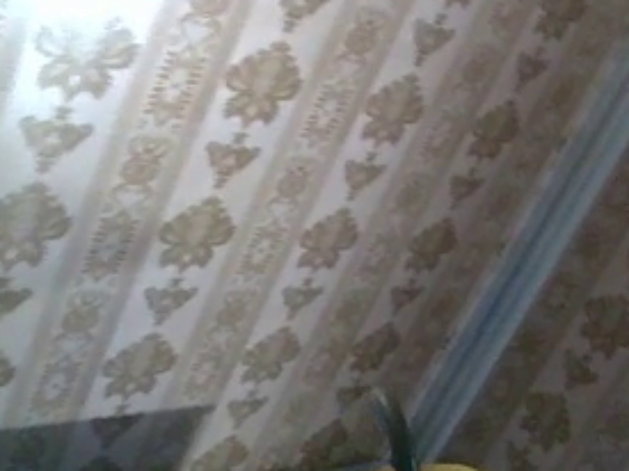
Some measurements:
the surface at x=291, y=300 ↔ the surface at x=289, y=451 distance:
231 millimeters
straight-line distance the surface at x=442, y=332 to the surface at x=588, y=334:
166 millimeters
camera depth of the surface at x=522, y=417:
1009 millimeters
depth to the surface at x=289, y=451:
988 millimeters
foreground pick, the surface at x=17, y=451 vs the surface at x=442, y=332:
The surface at x=17, y=451
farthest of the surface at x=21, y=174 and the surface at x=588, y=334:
The surface at x=588, y=334
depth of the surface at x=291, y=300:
836 millimeters
